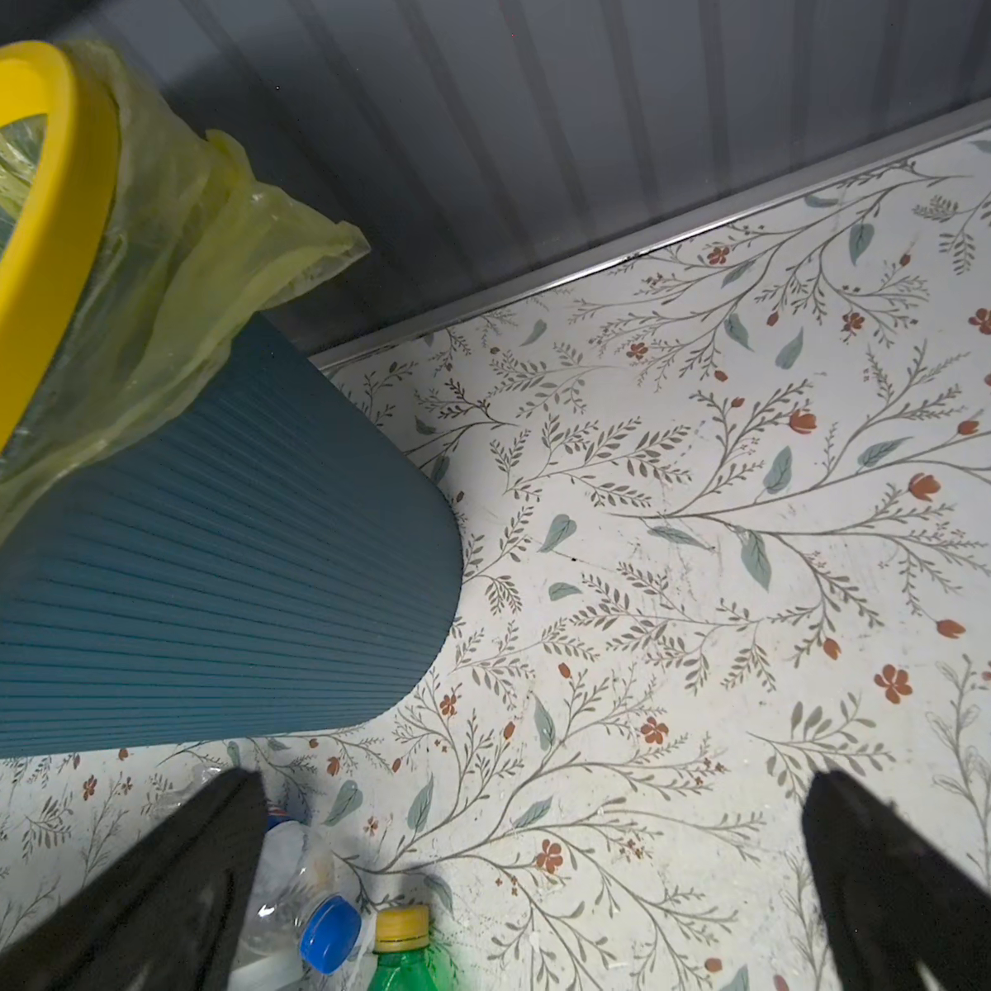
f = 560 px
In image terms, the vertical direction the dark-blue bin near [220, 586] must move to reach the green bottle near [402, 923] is down.
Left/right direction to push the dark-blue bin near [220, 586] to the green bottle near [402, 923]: right.
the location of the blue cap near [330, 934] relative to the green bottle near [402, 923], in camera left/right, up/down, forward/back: 3.9 centimeters to the left, 0.4 centimeters down and 0.2 centimeters back
